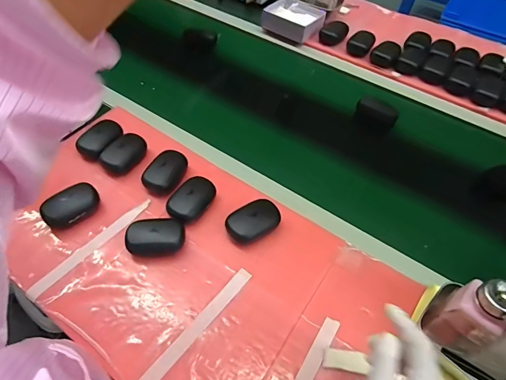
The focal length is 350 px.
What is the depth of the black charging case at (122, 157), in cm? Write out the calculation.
Endpoints: (106, 170), (142, 138)
True size ≈ 8.9 cm
Size in pixels = sqrt((142 - 106)^2 + (170 - 138)^2) = 48 px
Depth = focal length * true size / size in pixels = 350 * 8.9 / 48 = 64.9 cm
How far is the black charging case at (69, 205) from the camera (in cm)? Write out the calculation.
Endpoints: (43, 221), (96, 190)
True size ≈ 9.8 cm
Size in pixels = sqrt((96 - 43)^2 + (221 - 190)^2) = 61 px
Depth = focal length * true size / size in pixels = 350 * 9.8 / 61 = 56.2 cm
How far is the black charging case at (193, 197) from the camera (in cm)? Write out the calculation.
Endpoints: (208, 180), (174, 218)
True size ≈ 8.4 cm
Size in pixels = sqrt((208 - 174)^2 + (218 - 180)^2) = 51 px
Depth = focal length * true size / size in pixels = 350 * 8.4 / 51 = 57.6 cm
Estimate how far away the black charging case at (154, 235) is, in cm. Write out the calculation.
Endpoints: (124, 237), (185, 237)
True size ≈ 9.1 cm
Size in pixels = 185 - 124 = 61 px
Depth = focal length * true size / size in pixels = 350 * 9.1 / 61 = 52.2 cm
